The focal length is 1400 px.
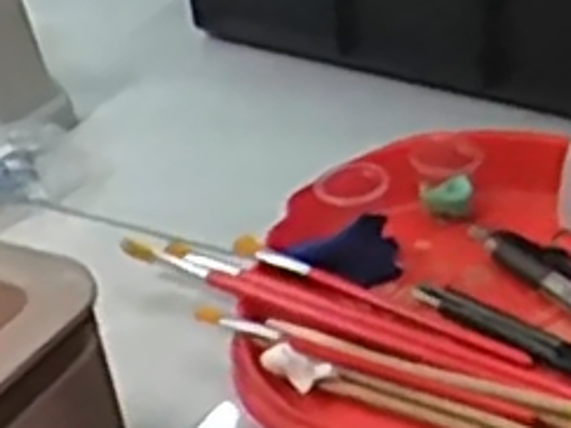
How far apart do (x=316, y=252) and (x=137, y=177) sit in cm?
16.7

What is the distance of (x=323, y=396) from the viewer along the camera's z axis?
62.1cm

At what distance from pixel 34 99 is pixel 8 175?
0.184 ft

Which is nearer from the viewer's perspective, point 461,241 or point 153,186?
point 461,241

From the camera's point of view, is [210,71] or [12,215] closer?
[12,215]

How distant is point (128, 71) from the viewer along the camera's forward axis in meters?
0.974

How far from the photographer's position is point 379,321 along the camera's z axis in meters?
0.658

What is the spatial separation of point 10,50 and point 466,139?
0.884ft

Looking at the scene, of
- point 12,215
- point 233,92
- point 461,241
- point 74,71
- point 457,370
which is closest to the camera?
point 457,370

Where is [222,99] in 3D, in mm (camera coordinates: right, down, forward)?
(-38, -70, 869)

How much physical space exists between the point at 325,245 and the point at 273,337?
0.059 meters

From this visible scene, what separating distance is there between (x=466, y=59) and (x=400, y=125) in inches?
3.01

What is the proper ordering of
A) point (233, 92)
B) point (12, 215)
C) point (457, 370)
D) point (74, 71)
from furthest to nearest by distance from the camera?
point (74, 71), point (233, 92), point (12, 215), point (457, 370)

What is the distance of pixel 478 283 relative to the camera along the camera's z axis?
0.674m

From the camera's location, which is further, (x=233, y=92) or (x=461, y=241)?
(x=233, y=92)

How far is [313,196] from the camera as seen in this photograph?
708 mm

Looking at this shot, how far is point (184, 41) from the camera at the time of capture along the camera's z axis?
3.116 ft

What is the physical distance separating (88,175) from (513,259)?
25.8 cm

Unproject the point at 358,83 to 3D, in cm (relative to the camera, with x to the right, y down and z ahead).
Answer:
(4.5, -8.1, 87.5)

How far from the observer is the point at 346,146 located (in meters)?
0.849

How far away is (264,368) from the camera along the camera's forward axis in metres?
0.635

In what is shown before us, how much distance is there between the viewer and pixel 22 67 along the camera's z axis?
2.706 ft

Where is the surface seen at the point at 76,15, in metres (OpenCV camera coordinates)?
(-0.150, -0.144, 1.042)
